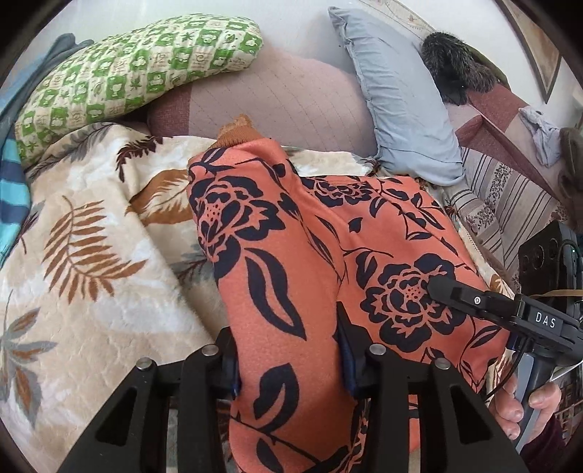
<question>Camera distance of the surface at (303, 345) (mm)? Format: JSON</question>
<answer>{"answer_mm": 78}</answer>
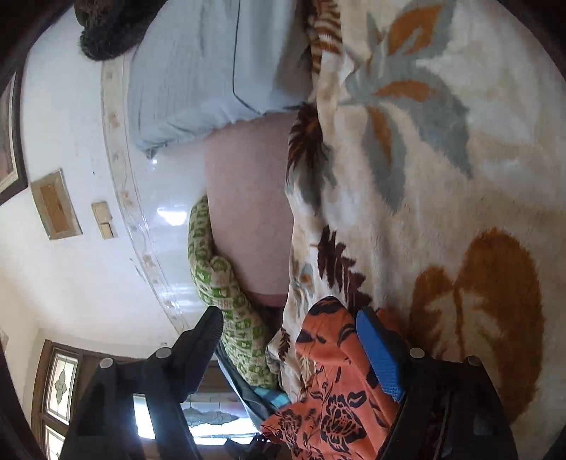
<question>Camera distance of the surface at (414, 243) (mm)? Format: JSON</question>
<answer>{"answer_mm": 120}</answer>
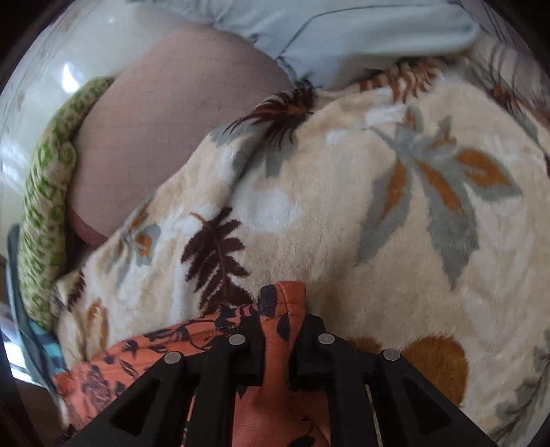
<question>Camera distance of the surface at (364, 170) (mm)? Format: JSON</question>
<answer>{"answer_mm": 132}</answer>
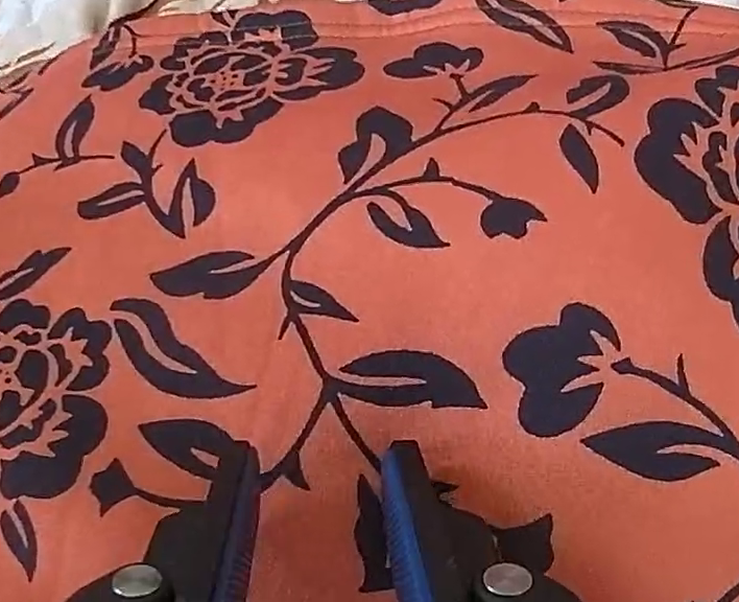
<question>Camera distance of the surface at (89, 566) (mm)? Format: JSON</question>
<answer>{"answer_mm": 122}</answer>
